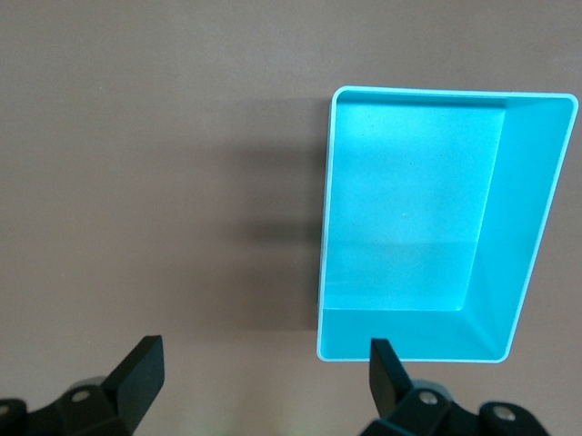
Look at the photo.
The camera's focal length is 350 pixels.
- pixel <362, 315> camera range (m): 0.514
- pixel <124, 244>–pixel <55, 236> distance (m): 0.093
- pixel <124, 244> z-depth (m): 0.484
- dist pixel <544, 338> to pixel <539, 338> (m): 0.007
